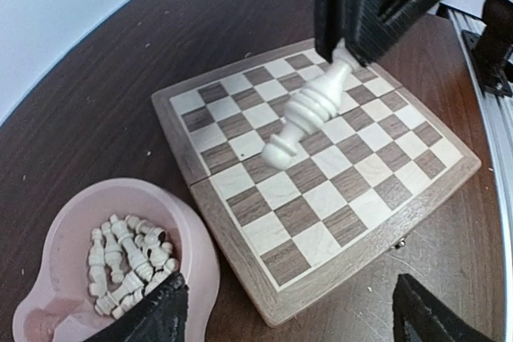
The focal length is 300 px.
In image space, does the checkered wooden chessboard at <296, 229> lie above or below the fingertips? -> above
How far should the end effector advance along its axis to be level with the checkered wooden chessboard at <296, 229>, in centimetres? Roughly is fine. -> 13 centimetres
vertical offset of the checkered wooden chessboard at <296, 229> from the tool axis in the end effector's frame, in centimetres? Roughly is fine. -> down by 9 centimetres
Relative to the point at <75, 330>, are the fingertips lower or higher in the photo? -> higher
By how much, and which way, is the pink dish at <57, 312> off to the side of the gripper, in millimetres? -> left by 184 millimetres
